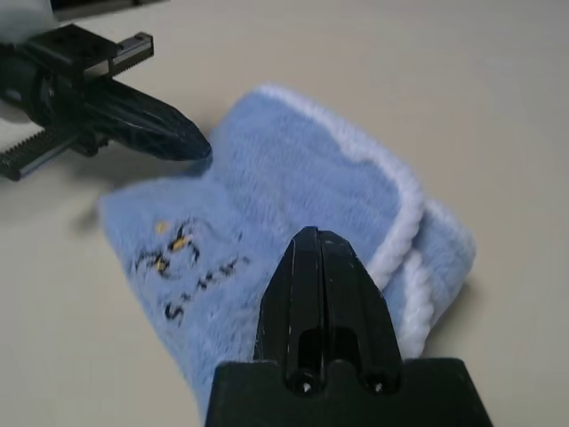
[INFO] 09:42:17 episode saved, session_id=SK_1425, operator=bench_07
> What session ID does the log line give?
SK_1425
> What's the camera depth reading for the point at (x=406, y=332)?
122 mm.
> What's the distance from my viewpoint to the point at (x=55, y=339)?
147 mm.
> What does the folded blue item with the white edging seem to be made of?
Soft, fuzzy fabric
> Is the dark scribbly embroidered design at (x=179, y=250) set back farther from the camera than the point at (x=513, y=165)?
No.
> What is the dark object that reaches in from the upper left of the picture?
It is another black robot gripper.
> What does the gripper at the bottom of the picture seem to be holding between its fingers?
Nothing that can be seen
